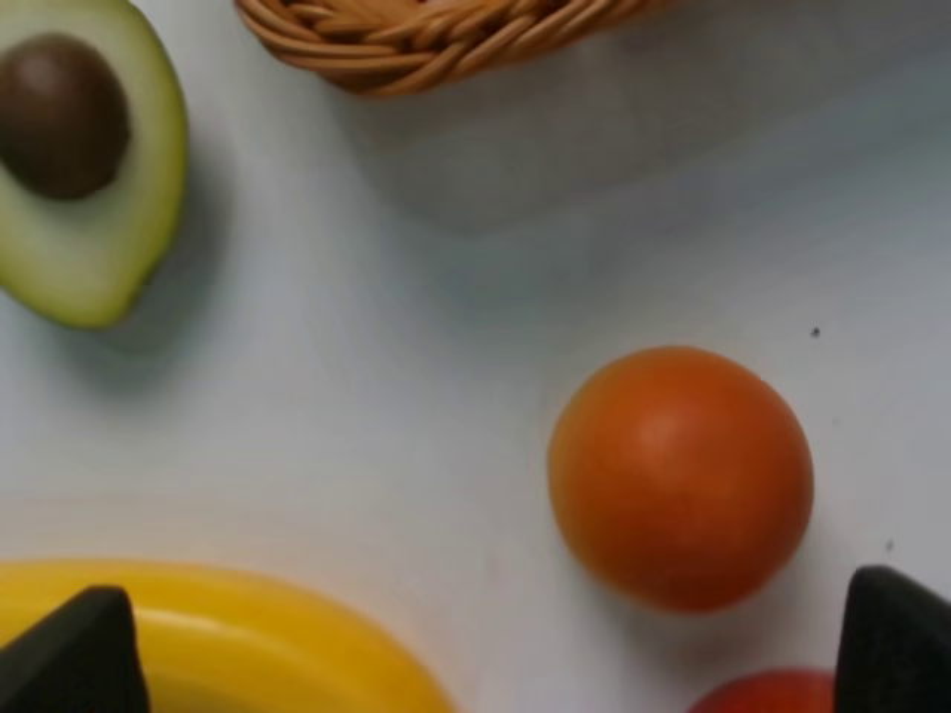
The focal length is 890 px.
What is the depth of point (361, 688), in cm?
21.9
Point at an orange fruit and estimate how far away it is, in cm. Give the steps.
Location: (681, 464)
Opposite edges: (623, 592), (737, 365)
Size in pixels = sqrt((737 - 623)**2 + (592 - 365)**2) = 254 px
True size ~ 6.1 cm
Depth = focal length * true size / size in pixels = 890 * 6.1 / 254 = 21.4 cm
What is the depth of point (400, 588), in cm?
26.0
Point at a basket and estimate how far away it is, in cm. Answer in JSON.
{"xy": [378, 48], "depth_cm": 19.5}
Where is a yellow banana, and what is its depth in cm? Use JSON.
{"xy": [232, 642], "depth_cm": 21.5}
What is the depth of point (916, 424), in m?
0.257
